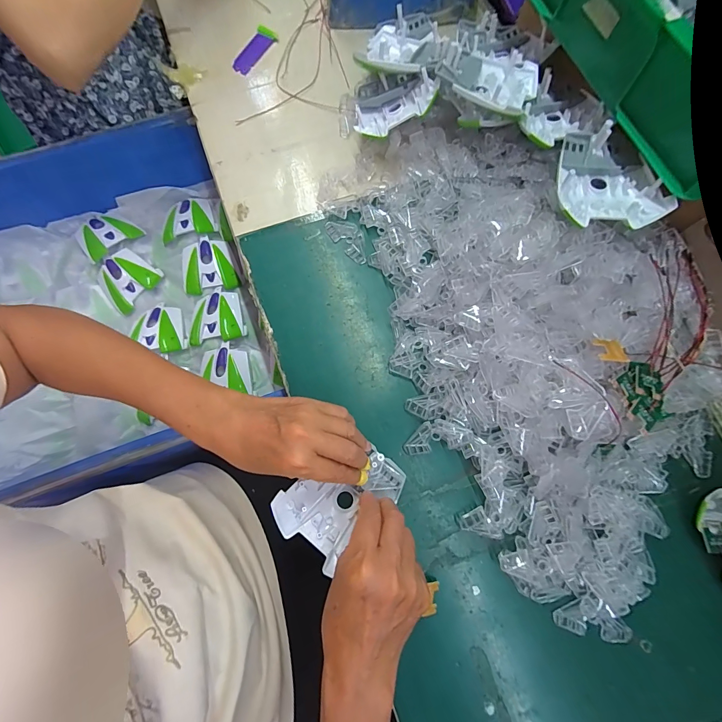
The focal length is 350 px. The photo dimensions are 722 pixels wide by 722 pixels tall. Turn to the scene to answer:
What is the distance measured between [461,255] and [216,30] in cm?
48.7

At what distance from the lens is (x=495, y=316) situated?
0.314 meters

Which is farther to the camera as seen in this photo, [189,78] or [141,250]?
[141,250]

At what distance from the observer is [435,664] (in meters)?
0.306

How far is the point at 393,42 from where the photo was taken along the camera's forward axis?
17.46 inches

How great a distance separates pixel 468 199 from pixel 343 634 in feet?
1.396

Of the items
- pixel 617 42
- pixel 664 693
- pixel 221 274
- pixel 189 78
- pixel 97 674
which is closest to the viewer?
pixel 97 674

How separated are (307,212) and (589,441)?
38.7 centimetres

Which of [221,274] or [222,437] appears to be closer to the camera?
[222,437]

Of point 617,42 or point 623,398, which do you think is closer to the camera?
point 623,398

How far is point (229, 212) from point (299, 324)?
0.557 feet

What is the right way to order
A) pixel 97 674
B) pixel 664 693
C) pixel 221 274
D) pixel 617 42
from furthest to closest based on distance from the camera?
1. pixel 221 274
2. pixel 617 42
3. pixel 664 693
4. pixel 97 674

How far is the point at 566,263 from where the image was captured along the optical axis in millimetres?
327

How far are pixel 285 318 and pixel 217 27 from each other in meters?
0.450

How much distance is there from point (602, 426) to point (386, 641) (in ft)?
0.825

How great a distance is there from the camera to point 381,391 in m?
0.367

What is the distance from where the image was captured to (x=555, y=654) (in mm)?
309

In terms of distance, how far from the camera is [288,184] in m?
0.427

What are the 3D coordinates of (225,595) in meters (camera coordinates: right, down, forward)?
(-0.139, 0.240, 0.355)

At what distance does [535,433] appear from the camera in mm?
310

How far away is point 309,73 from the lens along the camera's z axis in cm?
46.6

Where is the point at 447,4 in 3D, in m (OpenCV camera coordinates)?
(0.116, -0.479, 0.465)

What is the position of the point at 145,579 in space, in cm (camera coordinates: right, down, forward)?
(-19.8, 20.1, 31.9)
